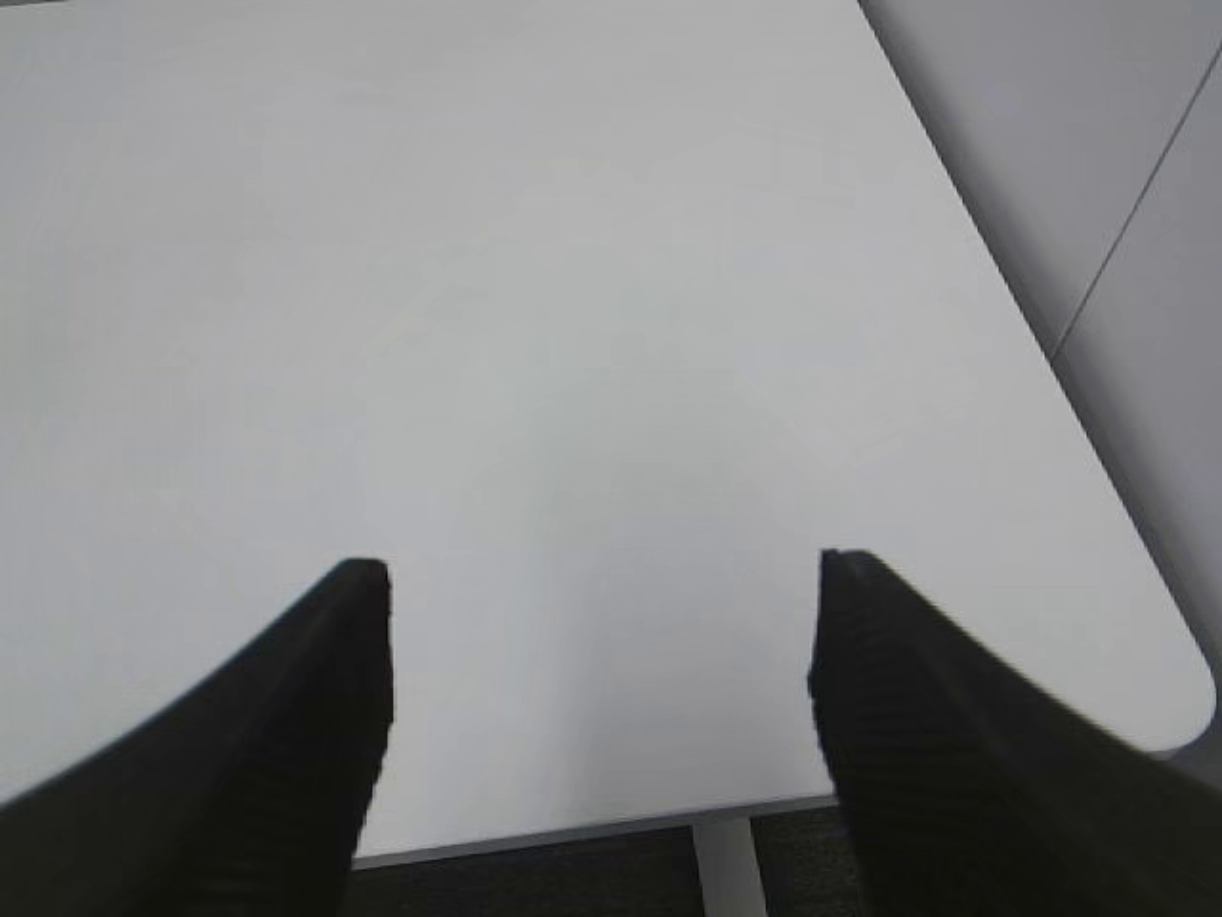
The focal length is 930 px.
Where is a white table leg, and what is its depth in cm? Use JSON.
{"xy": [726, 870], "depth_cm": 95.9}
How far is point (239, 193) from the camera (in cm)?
51.2
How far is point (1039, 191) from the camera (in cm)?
49.2
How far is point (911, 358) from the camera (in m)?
0.44
